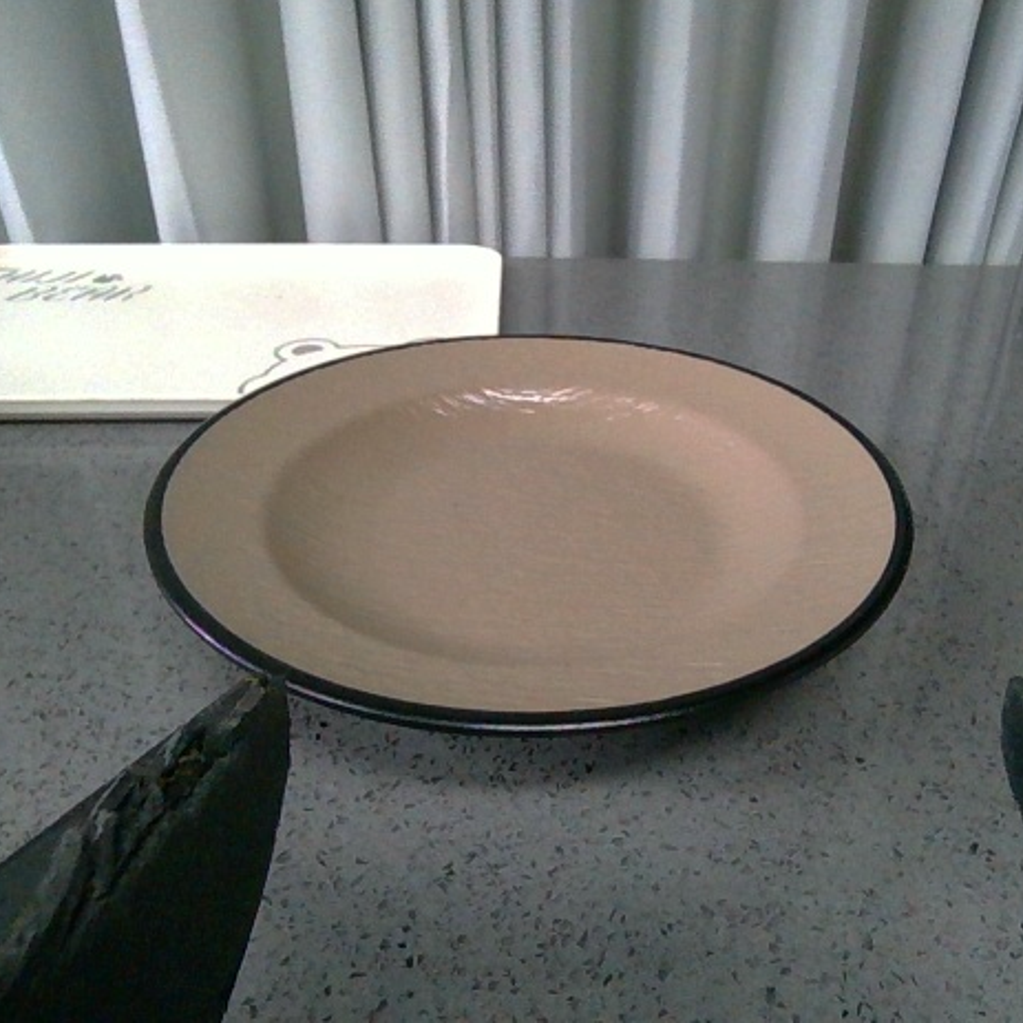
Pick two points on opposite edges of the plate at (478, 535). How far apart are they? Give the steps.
Real size ~ 21.0 cm
Edges: (146, 535), (911, 535)
Size in the image = 911 - 146 = 765 px
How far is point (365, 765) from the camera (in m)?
0.230
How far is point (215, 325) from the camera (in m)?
0.518
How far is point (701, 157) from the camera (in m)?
0.645
